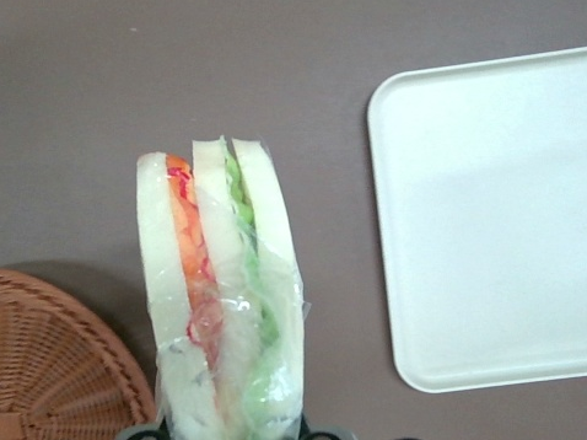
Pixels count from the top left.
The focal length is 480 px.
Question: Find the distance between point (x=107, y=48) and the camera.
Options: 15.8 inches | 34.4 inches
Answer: 15.8 inches

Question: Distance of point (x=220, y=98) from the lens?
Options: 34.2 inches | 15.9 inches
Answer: 15.9 inches

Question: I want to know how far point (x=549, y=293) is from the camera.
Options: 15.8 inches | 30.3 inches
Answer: 15.8 inches

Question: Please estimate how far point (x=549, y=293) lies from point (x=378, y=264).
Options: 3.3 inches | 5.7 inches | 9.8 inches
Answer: 5.7 inches

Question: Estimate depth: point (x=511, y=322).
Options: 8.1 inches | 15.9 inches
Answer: 15.9 inches

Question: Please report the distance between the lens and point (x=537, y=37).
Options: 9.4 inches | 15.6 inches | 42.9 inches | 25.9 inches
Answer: 15.6 inches

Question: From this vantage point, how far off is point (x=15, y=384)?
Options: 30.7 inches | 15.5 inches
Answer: 15.5 inches

